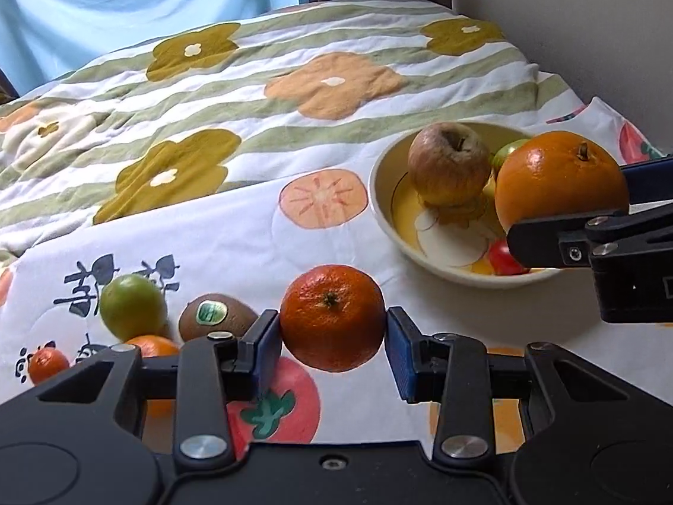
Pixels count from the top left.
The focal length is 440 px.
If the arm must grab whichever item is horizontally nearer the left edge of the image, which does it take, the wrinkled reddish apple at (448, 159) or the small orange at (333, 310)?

the small orange

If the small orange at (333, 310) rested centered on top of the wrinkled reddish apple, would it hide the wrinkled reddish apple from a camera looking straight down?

no

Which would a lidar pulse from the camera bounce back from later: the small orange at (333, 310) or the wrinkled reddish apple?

the wrinkled reddish apple

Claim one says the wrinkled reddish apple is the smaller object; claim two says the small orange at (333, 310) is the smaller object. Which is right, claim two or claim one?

claim two

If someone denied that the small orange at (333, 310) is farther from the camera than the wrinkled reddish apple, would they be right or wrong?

right

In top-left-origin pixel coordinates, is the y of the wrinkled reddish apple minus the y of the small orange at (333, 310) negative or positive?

negative

